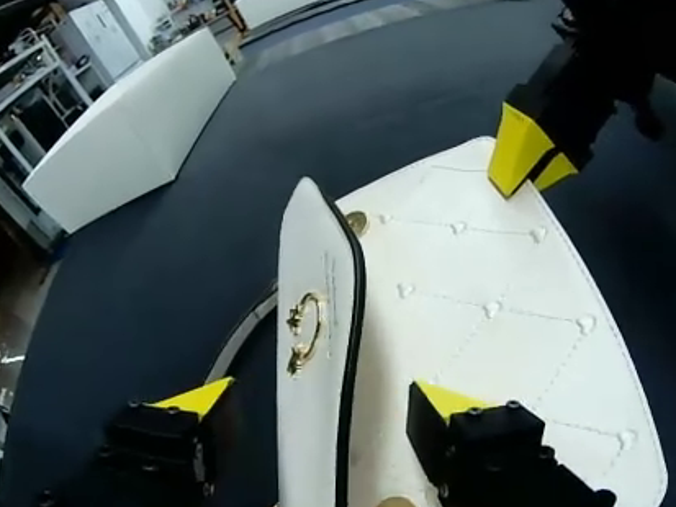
Of the thin strap at pixel (226,347) and the quilted panel at pixel (504,318), the one in front from the camera's view is the quilted panel.
Of the spot at pixel (544,166) and the spot at pixel (53,179), the one in front from the camera's view is the spot at pixel (544,166).
Of the spot at pixel (370,216) and the spot at pixel (341,36), the one in front from the camera's view is the spot at pixel (370,216).
From the lens, the spot at pixel (130,221) is about 44 cm away.
From the look of it, the spot at pixel (305,126) is 41 cm from the camera.
Looking through the camera, the spot at pixel (153,188) is about 46 cm away.
The real-world distance between the quilted panel at pixel (504,318) and the spot at pixel (130,221) is approximately 48 cm.
